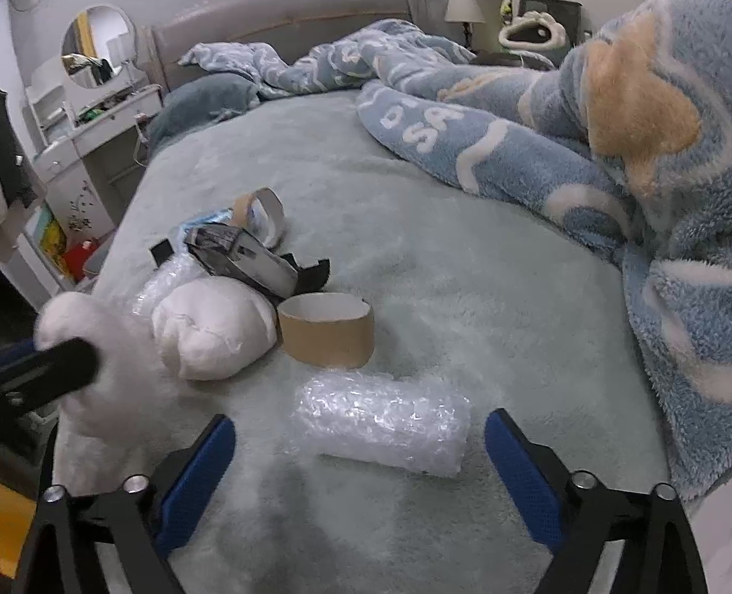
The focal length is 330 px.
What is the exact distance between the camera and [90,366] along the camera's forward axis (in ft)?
0.285

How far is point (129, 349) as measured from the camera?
108 mm

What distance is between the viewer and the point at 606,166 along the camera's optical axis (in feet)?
0.482

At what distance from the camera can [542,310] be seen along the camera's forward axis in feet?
0.553

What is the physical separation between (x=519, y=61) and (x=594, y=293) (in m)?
0.752

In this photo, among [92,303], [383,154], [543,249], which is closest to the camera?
[92,303]

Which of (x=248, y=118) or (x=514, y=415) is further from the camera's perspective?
(x=248, y=118)

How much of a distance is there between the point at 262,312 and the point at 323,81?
0.923 metres

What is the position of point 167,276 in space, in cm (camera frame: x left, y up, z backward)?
(13.7, 1.6, -19.9)

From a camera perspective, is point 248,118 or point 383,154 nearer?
point 383,154

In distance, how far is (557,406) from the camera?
127 millimetres

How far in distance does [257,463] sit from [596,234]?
25.8 centimetres

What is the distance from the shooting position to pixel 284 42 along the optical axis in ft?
4.212

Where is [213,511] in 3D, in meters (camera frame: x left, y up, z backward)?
(0.066, -0.092, -0.109)

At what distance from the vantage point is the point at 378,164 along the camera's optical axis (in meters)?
0.330

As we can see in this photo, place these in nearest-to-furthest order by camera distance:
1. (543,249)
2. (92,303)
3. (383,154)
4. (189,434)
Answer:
(92,303) → (189,434) → (543,249) → (383,154)

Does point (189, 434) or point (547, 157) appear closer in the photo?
point (189, 434)

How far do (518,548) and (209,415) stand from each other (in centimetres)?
15.4

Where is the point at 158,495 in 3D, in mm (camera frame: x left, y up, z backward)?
(52, -49, -59)

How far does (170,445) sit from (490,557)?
0.512ft

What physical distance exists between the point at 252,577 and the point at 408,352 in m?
0.128

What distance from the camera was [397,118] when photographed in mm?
350

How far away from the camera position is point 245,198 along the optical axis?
22.7 centimetres
